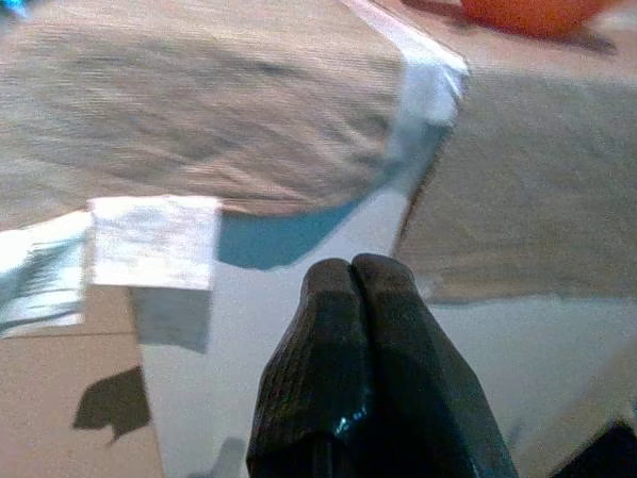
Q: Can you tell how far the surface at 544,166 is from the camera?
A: It's about 11.9 inches away.
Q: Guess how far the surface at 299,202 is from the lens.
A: Its depth is about 10.3 inches.
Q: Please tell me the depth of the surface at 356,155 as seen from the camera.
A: Maybe 10.1 inches.
